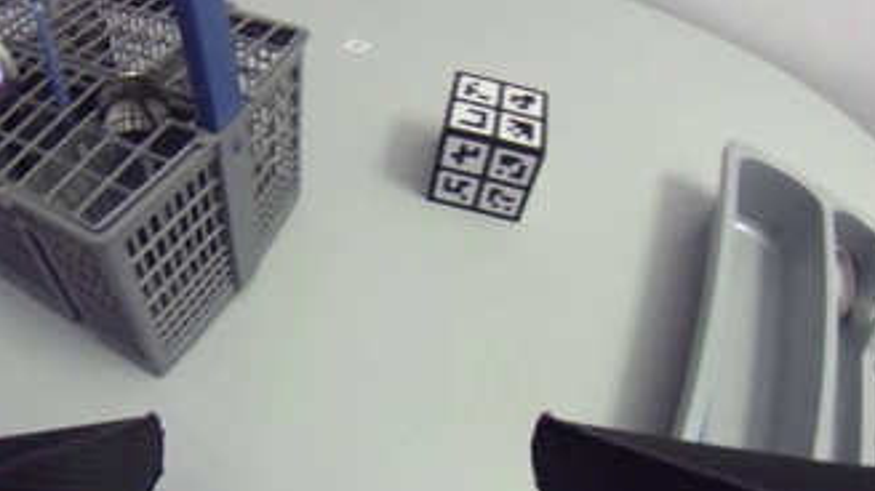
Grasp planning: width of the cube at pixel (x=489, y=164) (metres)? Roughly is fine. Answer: About 0.06 metres, judging by the image.
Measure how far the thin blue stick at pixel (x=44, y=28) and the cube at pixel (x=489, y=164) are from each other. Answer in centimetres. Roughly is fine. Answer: I'd say 24 centimetres.
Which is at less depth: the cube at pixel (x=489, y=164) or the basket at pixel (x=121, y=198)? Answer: The basket, by the look of it.
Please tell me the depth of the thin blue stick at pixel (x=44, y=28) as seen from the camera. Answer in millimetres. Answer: The depth is 186 millimetres.
